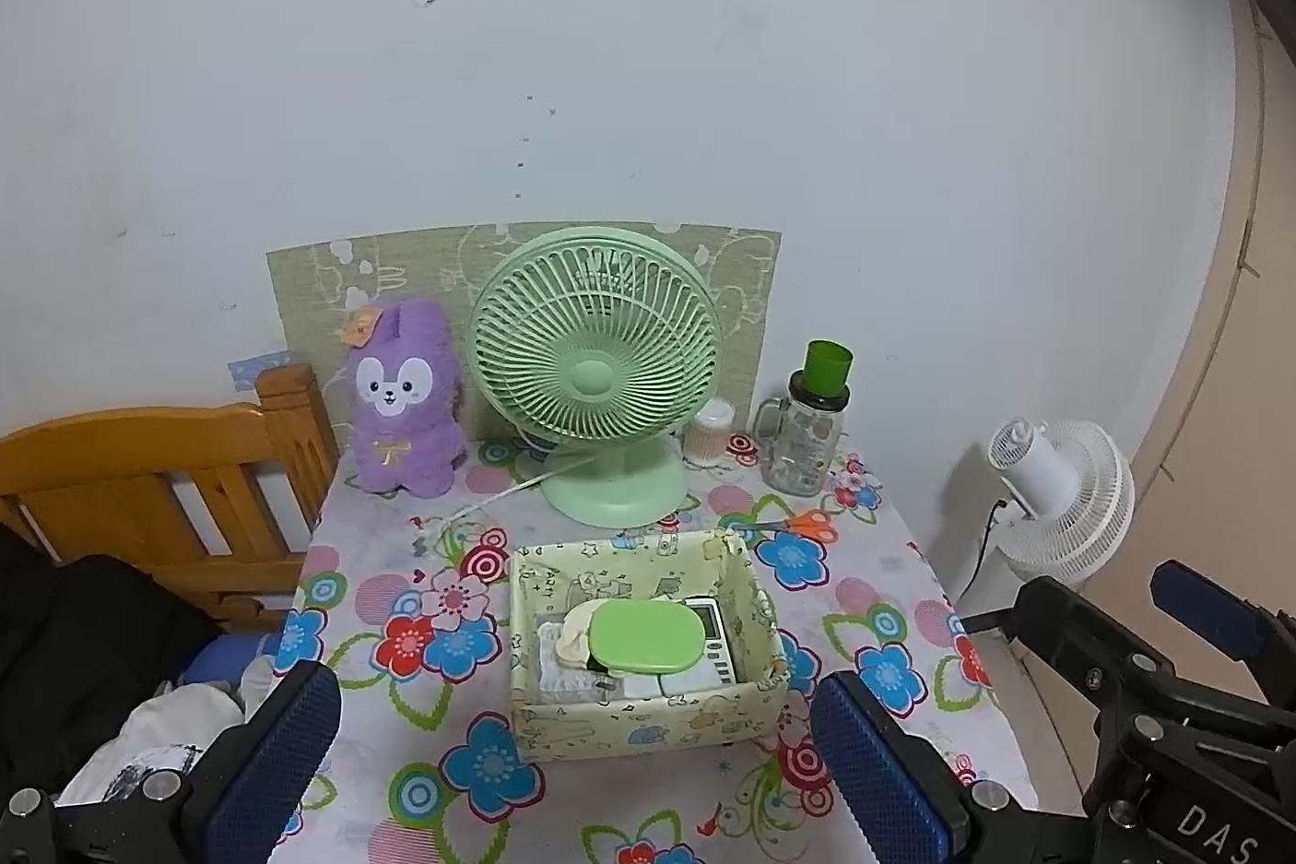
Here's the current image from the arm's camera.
Query: To bring the green lid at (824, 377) into the middle of the view after focusing on the green desk fan, should I tell the operator to pan left or right?
Result: right
Query: Does nudging the green lid on its left side, as the camera sees it, move it farther or closer, relative to the green desk fan?
Result: farther
Query: If this image were projected onto a see-through screen, is the purple plush rabbit on the left or right for viewers behind the screen?
Result: right
